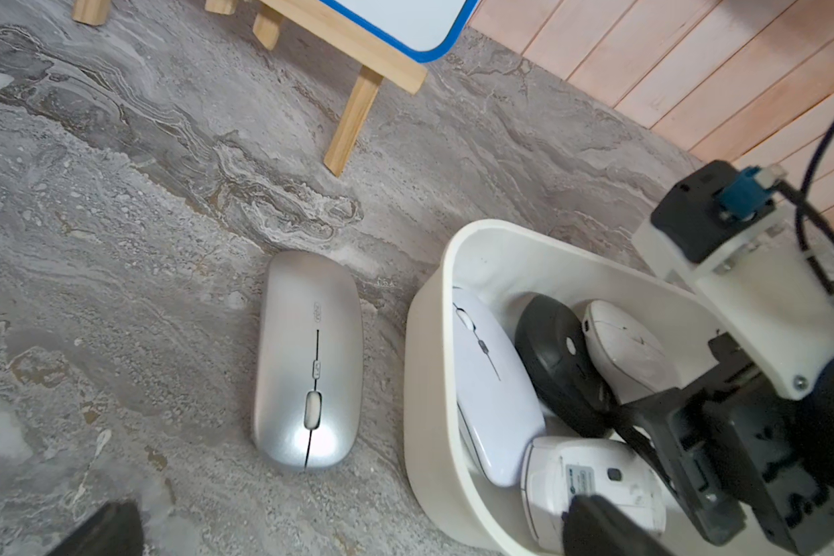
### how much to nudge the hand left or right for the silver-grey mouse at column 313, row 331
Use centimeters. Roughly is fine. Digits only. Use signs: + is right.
-2

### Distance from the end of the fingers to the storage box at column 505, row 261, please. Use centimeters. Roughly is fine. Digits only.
21

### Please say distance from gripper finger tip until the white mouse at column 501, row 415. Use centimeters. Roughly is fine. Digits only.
18

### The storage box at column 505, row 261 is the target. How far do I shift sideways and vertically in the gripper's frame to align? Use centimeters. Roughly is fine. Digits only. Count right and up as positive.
10, -4

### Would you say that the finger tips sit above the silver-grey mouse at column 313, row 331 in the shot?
no

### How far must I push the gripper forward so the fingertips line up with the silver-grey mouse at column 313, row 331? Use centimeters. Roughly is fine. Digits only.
13

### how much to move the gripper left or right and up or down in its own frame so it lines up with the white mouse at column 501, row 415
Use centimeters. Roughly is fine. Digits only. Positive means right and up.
8, -10

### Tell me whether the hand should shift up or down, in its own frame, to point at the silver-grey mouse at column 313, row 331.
down

